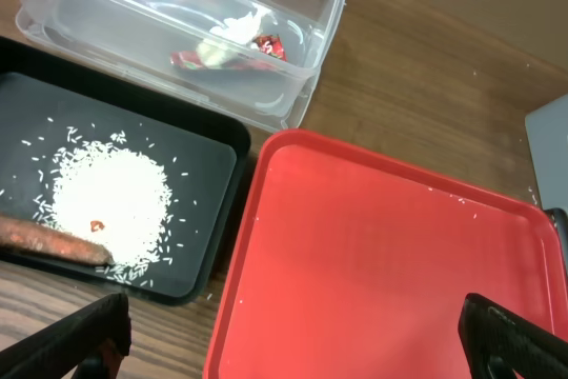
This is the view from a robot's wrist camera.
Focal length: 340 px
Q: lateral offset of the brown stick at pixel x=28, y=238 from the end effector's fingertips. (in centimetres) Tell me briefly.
That's 21.7 cm to the left.
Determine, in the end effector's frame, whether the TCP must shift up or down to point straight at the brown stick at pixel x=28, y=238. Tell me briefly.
You'd move down.
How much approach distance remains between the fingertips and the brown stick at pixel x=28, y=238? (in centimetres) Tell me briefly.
About 15.7 cm.
